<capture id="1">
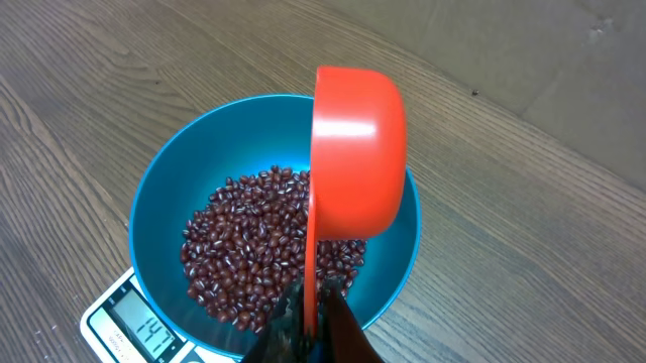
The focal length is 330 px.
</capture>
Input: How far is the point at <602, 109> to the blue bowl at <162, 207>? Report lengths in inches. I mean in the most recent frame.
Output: 15.7 in
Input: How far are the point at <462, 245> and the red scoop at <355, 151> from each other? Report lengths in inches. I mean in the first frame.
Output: The distance is about 9.5 in.
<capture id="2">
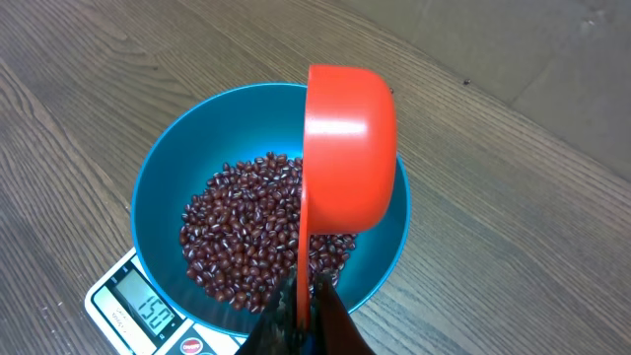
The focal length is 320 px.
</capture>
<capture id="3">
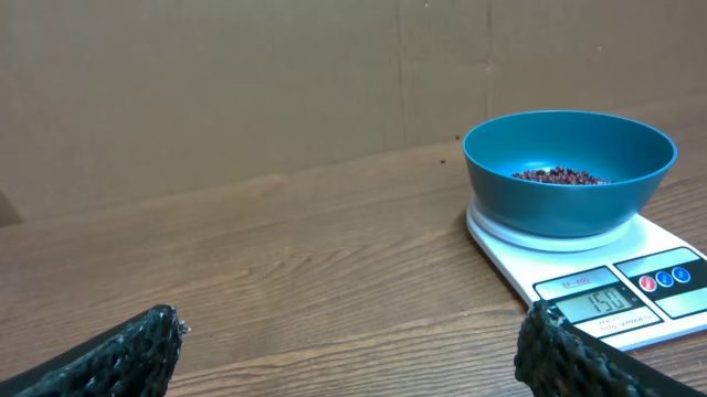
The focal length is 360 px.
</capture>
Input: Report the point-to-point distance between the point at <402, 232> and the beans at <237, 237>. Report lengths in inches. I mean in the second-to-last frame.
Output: Estimated: 4.3 in.
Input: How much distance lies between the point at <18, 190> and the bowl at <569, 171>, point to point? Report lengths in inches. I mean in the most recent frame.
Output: 31.2 in
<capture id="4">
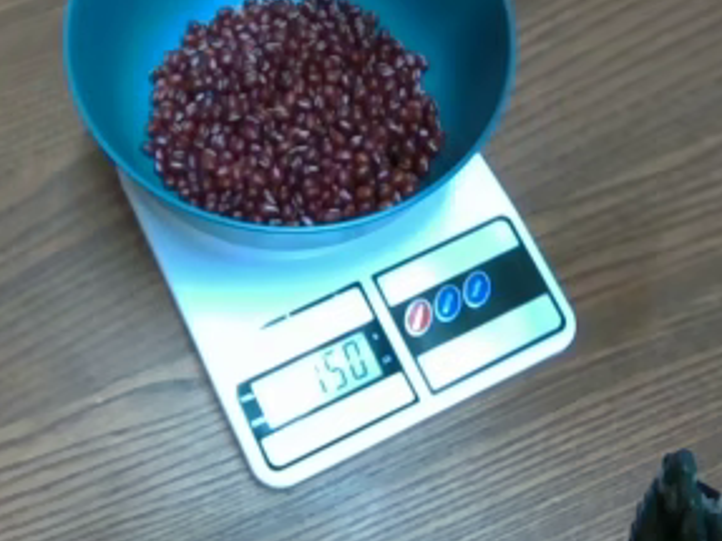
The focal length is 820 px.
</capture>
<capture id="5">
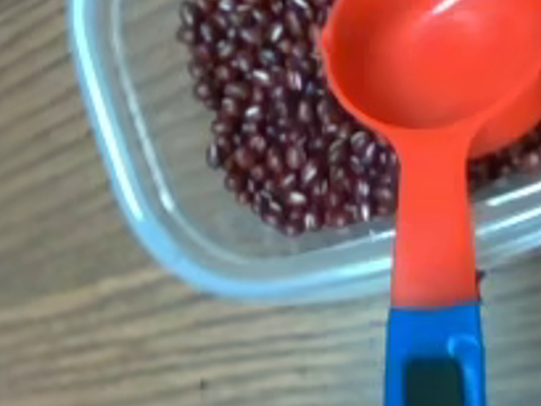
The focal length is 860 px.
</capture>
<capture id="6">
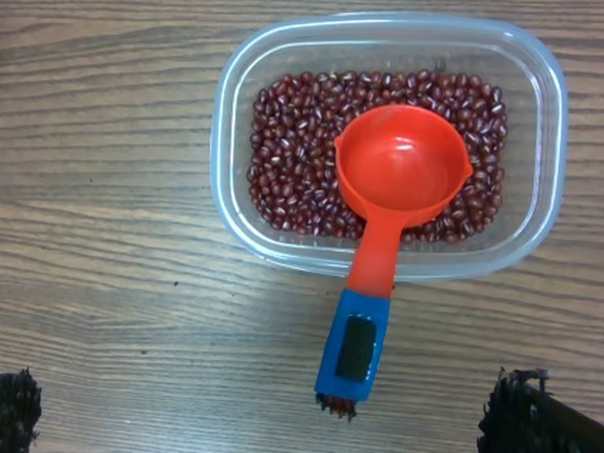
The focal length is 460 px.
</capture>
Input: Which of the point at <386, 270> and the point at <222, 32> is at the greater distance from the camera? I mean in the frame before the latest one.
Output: The point at <222, 32> is deeper.
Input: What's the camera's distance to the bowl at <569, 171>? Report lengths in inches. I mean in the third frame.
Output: Looks like 15.2 in.
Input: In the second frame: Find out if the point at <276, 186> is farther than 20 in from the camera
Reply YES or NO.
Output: NO.
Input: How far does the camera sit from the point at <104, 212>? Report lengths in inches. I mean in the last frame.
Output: Depth: 11.6 in.
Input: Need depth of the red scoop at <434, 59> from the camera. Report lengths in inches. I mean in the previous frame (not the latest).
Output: I'd say 9.1 in.
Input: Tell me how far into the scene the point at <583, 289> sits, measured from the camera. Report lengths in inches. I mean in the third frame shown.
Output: Looks like 11.1 in.
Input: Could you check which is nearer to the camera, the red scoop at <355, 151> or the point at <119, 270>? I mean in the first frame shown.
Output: The red scoop at <355, 151> is closer to the camera.
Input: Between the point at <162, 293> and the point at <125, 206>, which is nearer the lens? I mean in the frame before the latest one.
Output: The point at <125, 206>, by the look of it.
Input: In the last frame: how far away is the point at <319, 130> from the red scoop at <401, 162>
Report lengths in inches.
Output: Roughly 1.9 in.
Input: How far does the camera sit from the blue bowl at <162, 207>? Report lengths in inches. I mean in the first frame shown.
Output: Approximately 8.2 in.
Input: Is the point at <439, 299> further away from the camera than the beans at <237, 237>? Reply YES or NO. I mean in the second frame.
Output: YES.
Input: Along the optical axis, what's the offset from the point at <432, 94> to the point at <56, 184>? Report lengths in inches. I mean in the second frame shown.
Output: Something like -3.2 in.
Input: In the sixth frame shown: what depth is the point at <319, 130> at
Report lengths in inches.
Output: About 10.2 in.
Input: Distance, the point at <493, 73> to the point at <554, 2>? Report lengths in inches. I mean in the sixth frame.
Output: Roughly 3.5 in.
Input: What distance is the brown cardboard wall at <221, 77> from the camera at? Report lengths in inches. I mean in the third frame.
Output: The camera is 21.1 in from the brown cardboard wall at <221, 77>.
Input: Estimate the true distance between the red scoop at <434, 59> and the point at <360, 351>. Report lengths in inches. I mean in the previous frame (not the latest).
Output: Best guess: 4.1 in.
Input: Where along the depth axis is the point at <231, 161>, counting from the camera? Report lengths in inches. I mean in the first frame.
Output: It's about 10.1 in away.
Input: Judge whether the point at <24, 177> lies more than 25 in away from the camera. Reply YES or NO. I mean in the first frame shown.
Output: NO.
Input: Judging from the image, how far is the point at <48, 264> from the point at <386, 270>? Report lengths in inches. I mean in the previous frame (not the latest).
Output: Looks like 6.6 in.
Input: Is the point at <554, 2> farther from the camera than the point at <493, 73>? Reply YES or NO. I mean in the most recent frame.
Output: YES.
